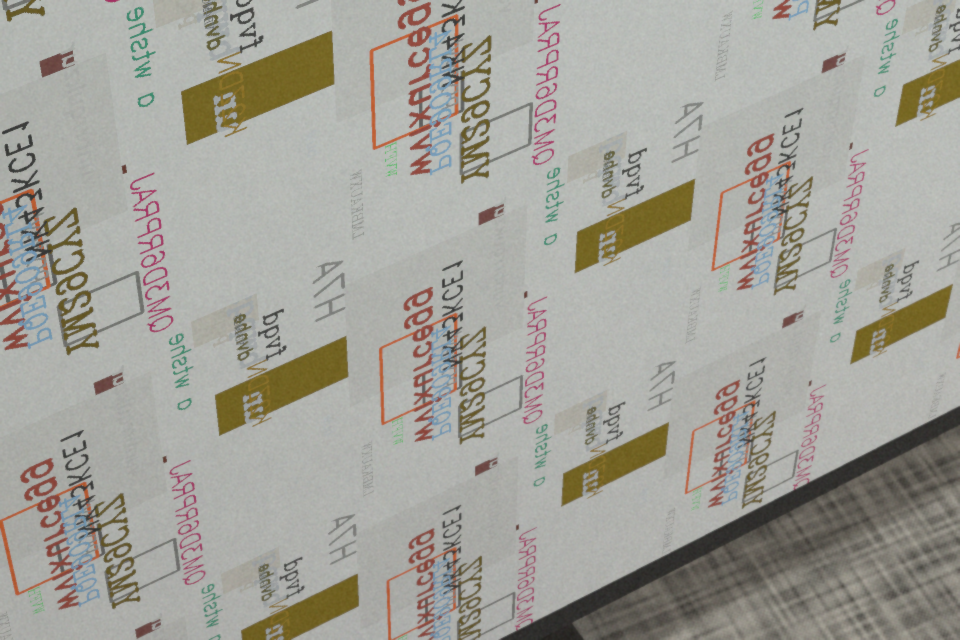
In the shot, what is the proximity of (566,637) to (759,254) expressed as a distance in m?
0.24

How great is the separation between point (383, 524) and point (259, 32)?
0.17 m

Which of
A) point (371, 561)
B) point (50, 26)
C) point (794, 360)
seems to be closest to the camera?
point (50, 26)

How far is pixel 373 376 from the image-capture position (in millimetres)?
558

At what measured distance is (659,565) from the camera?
0.69 m

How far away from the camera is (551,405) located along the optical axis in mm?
605

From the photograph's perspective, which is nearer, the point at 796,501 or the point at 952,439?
the point at 796,501

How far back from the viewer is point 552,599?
0.67m

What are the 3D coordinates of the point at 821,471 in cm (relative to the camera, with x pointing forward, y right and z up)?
(70.2, 9.2, -4.1)

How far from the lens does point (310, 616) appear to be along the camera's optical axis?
612 mm

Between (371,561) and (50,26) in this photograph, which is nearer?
(50,26)

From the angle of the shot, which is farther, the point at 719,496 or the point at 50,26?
the point at 719,496

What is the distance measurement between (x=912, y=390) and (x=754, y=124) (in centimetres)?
15.3

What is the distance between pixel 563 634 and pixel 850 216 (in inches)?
9.33

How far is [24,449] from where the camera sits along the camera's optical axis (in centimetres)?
51.1

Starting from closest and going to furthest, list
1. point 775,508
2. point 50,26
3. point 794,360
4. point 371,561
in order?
point 50,26
point 371,561
point 794,360
point 775,508

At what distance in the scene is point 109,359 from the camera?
0.51m

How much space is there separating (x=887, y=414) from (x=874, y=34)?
0.16 m

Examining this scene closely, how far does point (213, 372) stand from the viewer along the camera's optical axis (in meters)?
0.53

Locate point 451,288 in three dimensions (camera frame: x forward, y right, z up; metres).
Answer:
(0.551, -0.006, 0.007)

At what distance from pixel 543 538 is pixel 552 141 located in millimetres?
144

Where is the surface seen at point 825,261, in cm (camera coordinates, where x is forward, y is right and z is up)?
(62.7, 8.3, 1.4)

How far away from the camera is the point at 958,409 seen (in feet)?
2.37
